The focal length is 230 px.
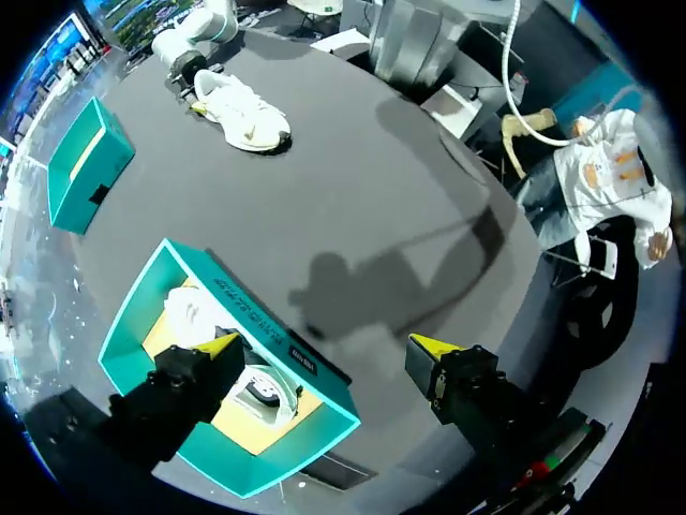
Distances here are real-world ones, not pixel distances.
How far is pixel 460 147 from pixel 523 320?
5.212 ft

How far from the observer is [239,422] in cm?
34.4

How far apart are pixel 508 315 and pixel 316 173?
573mm

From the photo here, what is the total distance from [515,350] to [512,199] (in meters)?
1.46

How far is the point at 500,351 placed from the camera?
1.21 meters

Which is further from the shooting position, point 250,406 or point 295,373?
point 250,406

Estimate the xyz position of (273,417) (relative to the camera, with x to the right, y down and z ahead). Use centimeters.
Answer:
(-9.6, 25.1, 28.0)

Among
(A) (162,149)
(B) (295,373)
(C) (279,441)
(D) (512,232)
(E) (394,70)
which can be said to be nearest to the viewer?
(B) (295,373)

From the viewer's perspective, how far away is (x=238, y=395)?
0.28 metres

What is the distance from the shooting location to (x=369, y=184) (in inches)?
17.20

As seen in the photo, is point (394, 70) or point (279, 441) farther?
point (394, 70)

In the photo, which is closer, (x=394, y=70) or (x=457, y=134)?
(x=394, y=70)

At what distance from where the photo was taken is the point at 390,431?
0.38m

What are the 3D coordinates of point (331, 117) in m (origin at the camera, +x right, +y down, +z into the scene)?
(-0.008, -0.318, 0.449)

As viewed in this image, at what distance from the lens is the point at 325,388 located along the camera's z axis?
276 mm

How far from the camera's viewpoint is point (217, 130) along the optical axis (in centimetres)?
41.9

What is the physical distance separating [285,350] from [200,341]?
0.458 ft

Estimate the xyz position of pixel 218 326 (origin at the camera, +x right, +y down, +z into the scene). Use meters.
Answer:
(-0.184, 0.109, 0.310)

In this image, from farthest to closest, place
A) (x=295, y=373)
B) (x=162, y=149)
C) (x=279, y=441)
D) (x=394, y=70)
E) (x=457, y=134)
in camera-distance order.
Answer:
1. (x=457, y=134)
2. (x=394, y=70)
3. (x=162, y=149)
4. (x=279, y=441)
5. (x=295, y=373)

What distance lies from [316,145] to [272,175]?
11.3 cm

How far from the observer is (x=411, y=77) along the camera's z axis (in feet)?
2.25

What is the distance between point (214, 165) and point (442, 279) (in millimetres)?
536

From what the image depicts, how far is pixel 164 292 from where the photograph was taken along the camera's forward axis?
32.8 centimetres
